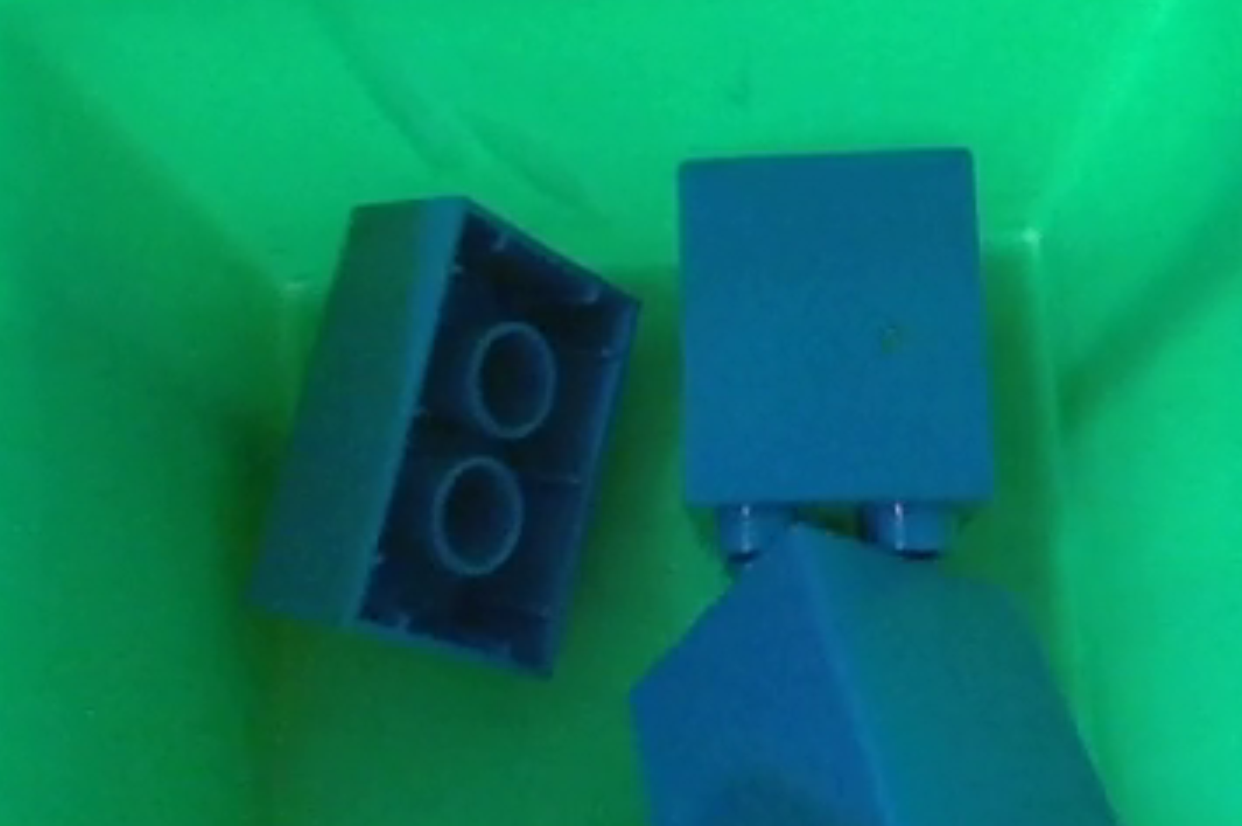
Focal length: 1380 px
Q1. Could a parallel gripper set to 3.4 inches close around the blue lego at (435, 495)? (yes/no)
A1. yes

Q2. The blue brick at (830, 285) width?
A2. 1.2 inches or so.

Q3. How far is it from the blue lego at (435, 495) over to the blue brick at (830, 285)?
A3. Best guess: 1.9 inches.

